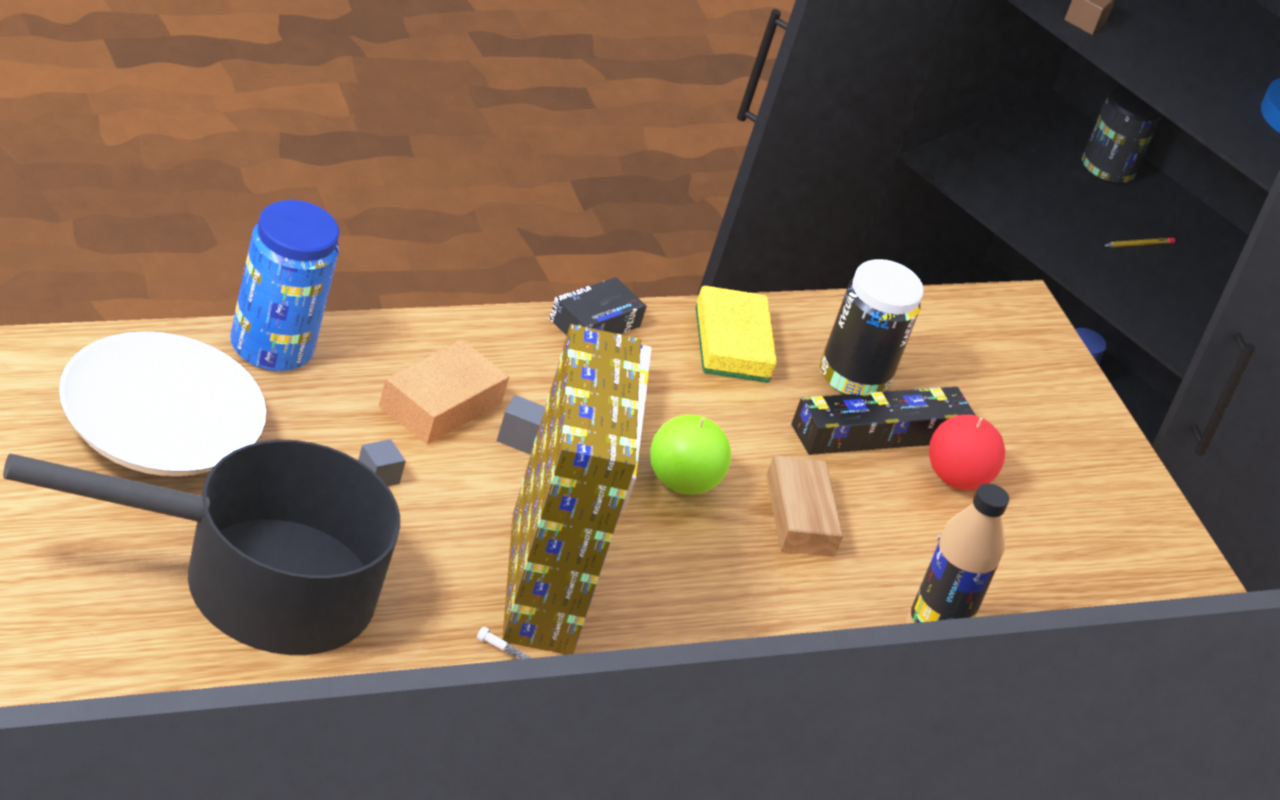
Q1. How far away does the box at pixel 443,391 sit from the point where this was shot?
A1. 10.1 ft.

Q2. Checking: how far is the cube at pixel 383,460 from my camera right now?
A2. It's about 9.8 ft away.

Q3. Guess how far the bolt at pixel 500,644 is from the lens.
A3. Its depth is about 9.4 ft.

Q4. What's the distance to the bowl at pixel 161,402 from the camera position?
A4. It's 9.9 ft away.

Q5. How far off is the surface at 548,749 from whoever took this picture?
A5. Approximately 8.2 ft.

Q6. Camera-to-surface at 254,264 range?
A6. Estimated at 9.9 ft.

